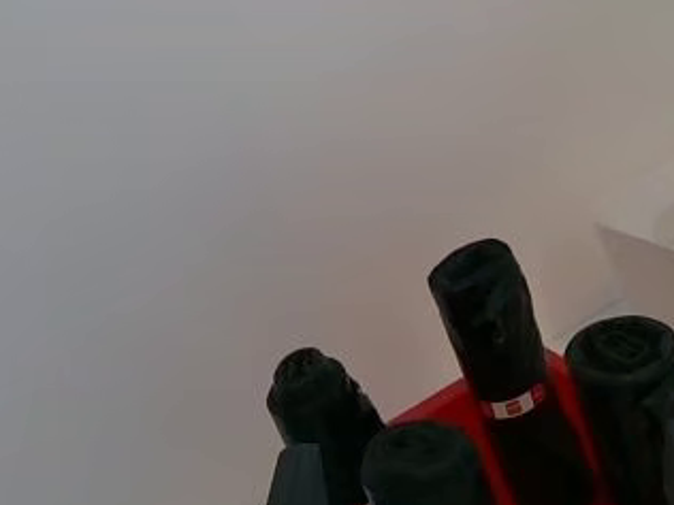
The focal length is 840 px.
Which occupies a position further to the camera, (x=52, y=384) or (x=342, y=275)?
(x=342, y=275)

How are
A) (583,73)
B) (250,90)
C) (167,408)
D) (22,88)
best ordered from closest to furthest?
(22,88), (250,90), (167,408), (583,73)

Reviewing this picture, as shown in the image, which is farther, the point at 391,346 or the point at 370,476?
the point at 391,346

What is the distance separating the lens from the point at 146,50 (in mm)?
474

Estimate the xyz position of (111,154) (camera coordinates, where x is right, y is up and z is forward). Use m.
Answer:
(-0.122, 0.055, 0.482)

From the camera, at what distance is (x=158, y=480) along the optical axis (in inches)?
21.29

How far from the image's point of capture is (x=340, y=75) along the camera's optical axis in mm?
514

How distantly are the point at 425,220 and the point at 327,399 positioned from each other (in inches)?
8.63

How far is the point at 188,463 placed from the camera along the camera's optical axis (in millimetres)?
545

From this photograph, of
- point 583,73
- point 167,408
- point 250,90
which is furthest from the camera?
point 583,73

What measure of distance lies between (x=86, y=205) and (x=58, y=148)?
0.114ft

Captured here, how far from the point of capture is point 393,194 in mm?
547

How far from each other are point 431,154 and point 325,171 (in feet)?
0.24

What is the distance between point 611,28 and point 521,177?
4.98 inches

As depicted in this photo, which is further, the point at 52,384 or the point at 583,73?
the point at 583,73

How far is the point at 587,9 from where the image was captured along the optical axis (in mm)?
563

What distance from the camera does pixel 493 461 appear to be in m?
0.49

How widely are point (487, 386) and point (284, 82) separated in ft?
0.71

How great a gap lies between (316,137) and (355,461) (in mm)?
217

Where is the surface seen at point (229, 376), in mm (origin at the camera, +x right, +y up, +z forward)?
(-64, -75, 539)

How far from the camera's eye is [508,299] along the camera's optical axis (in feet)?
1.29

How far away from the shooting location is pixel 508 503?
1.577 ft

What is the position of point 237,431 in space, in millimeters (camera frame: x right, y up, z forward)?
(-60, -111, 551)
